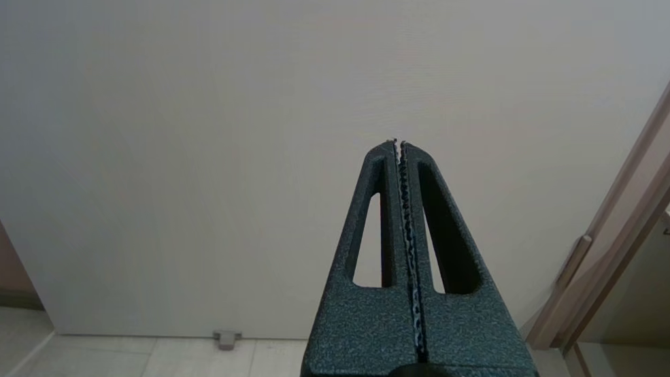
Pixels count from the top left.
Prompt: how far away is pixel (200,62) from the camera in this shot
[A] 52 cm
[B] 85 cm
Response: A

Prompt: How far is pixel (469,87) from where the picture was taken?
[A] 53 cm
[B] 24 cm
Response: A

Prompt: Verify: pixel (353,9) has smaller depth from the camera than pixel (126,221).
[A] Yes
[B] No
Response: A

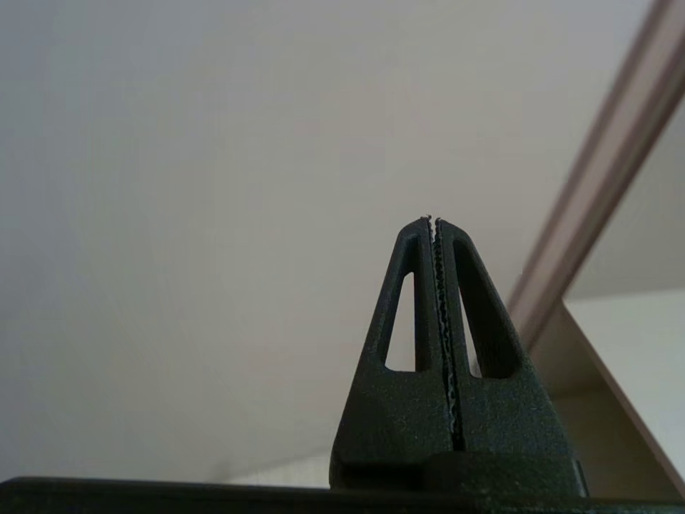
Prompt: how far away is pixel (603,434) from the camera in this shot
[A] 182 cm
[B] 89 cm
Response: B

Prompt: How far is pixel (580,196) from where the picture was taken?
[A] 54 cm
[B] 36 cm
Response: A

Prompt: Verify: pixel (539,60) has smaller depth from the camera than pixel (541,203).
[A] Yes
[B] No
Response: A

